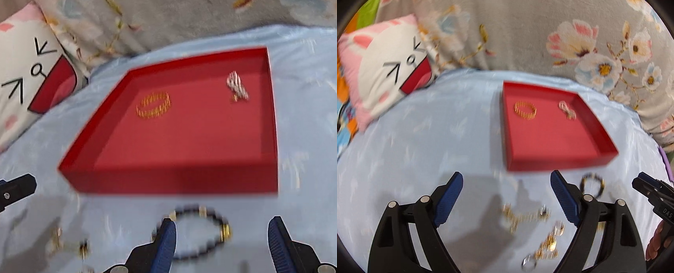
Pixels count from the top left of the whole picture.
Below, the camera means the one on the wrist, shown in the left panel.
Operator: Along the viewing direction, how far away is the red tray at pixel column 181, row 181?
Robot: The red tray at pixel column 181, row 181 sits about 8.8 inches away.
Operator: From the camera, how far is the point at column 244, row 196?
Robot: I'd estimate 8.4 inches.
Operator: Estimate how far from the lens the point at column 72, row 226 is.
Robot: It's roughly 10.3 inches from the lens.
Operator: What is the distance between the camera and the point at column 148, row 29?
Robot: 21.1 inches from the camera.
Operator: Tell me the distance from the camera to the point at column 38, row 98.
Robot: I'd say 22.7 inches.
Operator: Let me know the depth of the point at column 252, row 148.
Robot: Around 10.1 inches.
